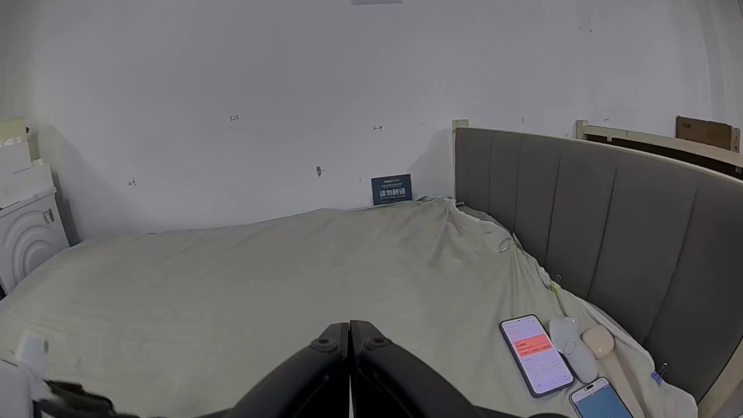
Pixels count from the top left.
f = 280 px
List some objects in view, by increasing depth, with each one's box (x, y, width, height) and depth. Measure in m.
1. smartphone: [500, 315, 74, 83], 0.309 m
2. white computer mouse: [549, 317, 50, 67], 0.334 m
3. dark blue sign: [371, 174, 41, 31], 1.235 m

